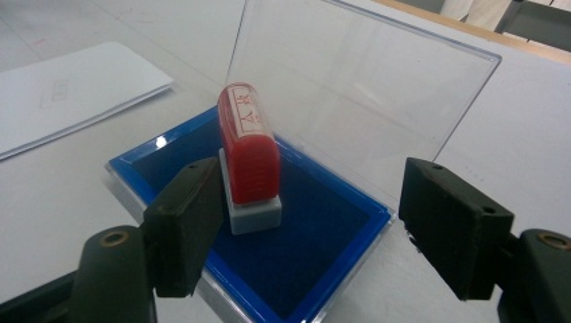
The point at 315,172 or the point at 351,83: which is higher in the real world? The point at 351,83.
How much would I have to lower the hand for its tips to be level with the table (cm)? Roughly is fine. 5 cm.
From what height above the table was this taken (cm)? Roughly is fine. 14 cm.
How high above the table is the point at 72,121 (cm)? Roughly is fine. 0 cm.
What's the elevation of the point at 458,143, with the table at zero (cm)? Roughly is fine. 0 cm.
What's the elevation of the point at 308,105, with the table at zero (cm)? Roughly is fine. 2 cm.
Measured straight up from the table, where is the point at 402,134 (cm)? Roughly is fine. 3 cm.
